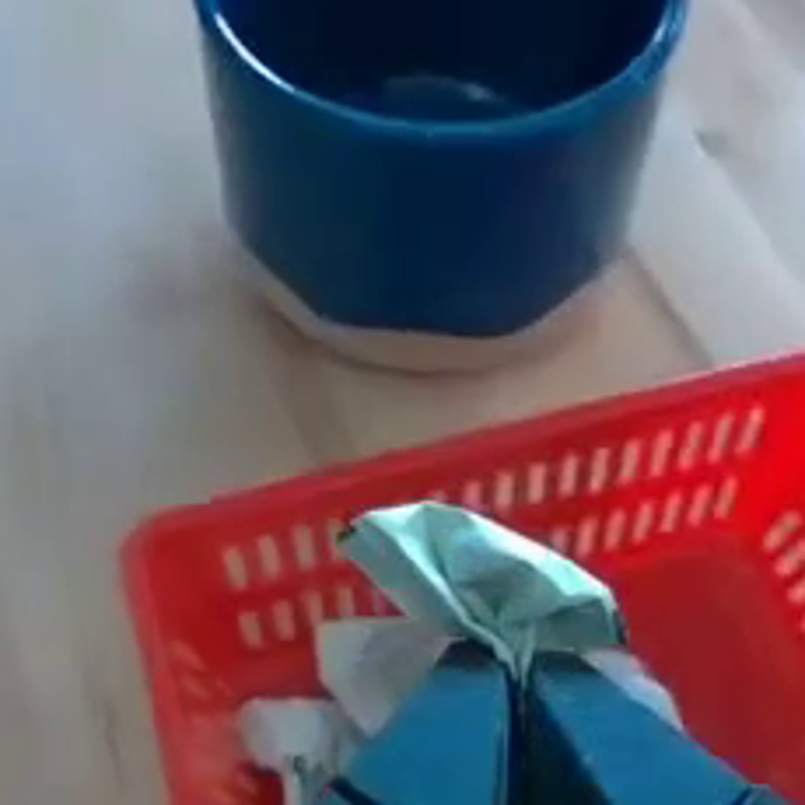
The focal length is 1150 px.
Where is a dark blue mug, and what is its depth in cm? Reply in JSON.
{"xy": [439, 22], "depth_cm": 30.4}
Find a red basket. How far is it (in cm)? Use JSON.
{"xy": [726, 484], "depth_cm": 25.5}
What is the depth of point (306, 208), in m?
0.245
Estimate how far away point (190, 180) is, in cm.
32.0
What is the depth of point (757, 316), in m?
0.307
